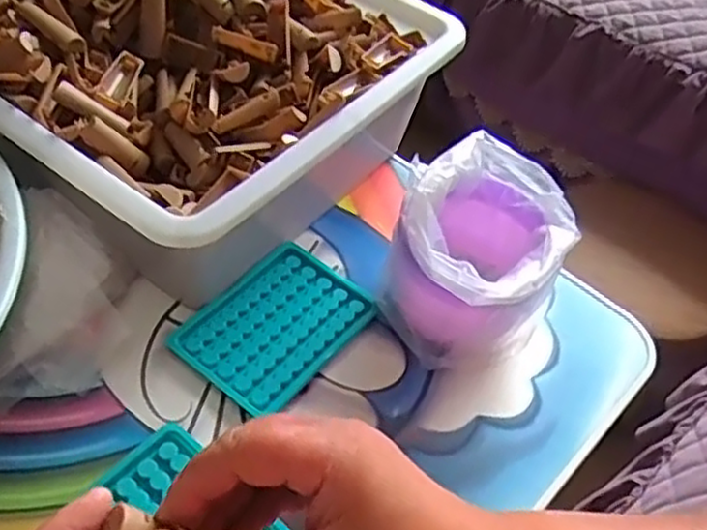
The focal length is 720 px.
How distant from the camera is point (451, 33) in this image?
0.57 meters

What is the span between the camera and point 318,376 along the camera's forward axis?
0.51 meters

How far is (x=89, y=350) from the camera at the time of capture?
488 mm

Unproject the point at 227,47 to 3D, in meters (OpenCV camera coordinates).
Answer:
(-0.091, -0.157, 0.524)

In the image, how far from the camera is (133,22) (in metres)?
0.53

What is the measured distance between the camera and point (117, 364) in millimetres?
491

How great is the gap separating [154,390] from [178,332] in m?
0.04

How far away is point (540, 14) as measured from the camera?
1011mm

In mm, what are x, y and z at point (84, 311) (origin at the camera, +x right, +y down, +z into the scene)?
(-181, 32, 488)

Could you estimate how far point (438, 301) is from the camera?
48.1 cm

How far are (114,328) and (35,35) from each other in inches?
8.07

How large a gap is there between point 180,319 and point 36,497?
0.15 meters

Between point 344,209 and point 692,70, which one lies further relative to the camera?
point 692,70

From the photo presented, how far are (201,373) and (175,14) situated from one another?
27.0 centimetres

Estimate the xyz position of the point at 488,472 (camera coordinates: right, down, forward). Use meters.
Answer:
(0.088, 0.135, 0.470)

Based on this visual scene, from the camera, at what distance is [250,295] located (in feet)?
1.76

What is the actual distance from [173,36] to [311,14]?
105mm

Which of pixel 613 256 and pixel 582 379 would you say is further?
pixel 613 256

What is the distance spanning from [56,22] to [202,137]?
0.414ft

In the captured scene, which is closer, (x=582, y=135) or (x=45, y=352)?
(x=45, y=352)

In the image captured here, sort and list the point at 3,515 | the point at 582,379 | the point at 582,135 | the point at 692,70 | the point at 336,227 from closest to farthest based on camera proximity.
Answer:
the point at 3,515, the point at 582,379, the point at 336,227, the point at 692,70, the point at 582,135

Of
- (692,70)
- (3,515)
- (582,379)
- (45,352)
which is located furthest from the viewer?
(692,70)

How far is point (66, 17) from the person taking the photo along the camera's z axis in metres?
0.50
